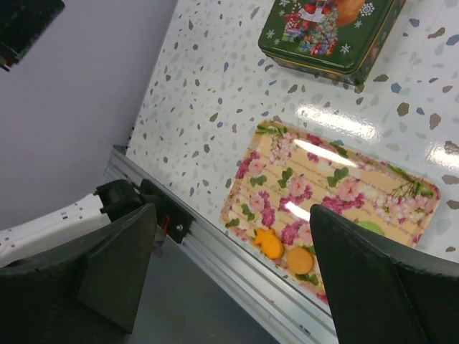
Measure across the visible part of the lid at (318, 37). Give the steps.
Actual span ≈ 17.3 cm
Edges: (259, 37), (375, 37)
Span in the image = 375 - 259 = 116 px
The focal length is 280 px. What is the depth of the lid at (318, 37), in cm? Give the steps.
Depth = focal length × actual span / span in the image = 280 × 17.3 / 116 = 41.8 cm
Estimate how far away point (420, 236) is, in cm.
33.8
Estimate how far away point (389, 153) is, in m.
0.385
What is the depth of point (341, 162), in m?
0.419
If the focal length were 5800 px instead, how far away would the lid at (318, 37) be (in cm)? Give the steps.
Depth = focal length × actual span / span in the image = 5800 × 17.3 / 116 = 865.0 cm
